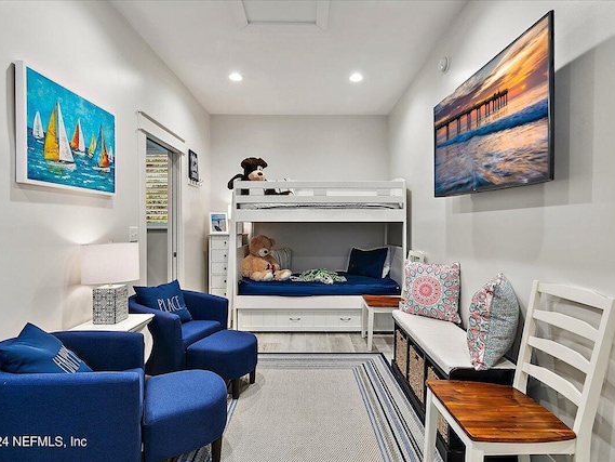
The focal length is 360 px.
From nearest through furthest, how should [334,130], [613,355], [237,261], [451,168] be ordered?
[613,355] < [451,168] < [237,261] < [334,130]

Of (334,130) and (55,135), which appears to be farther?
(334,130)

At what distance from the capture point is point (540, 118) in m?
1.55

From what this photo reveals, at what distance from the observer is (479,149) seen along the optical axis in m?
2.11

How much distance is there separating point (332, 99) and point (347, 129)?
2.56 ft

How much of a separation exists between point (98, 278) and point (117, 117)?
4.10ft

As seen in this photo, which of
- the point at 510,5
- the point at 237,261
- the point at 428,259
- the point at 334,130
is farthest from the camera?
the point at 334,130

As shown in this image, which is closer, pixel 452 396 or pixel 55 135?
pixel 452 396

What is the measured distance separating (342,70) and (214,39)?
1.27 meters

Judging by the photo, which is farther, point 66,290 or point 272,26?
point 272,26

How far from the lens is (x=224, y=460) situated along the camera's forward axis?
1895 mm

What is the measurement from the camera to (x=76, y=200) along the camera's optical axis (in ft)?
7.29

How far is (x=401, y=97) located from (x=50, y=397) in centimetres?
426

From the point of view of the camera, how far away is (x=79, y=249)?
2.24 m

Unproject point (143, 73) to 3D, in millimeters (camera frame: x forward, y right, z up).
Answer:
(3098, -1383, 1330)

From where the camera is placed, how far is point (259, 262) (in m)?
4.35

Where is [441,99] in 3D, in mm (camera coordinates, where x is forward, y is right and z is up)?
(3017, 1120, 1100)

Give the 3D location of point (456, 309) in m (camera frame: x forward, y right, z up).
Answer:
(2.61, 1.08, -0.57)

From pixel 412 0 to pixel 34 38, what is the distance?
2.27 m

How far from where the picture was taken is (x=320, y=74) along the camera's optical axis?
3.73 m

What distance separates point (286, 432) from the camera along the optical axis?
7.01ft

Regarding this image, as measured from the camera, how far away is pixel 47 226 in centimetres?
197

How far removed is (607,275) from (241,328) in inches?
134
